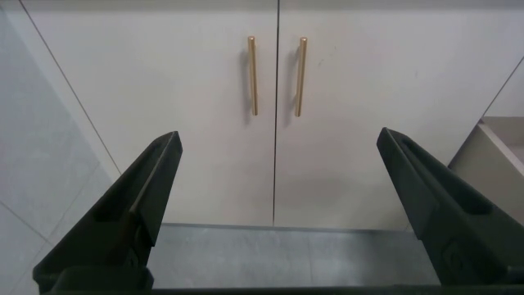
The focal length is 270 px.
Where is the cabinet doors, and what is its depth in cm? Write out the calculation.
Location: (369, 97)
Opposite edges: (278, 115), (481, 115)
Apparent size = 481 - 278 = 203 px
Real size ≈ 37.4 cm
Depth = focal length × real size / apparent size = 270 × 37.4 / 203 = 49.7 cm
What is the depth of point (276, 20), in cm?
38.1
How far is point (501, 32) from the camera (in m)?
0.378
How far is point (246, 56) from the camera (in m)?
0.424
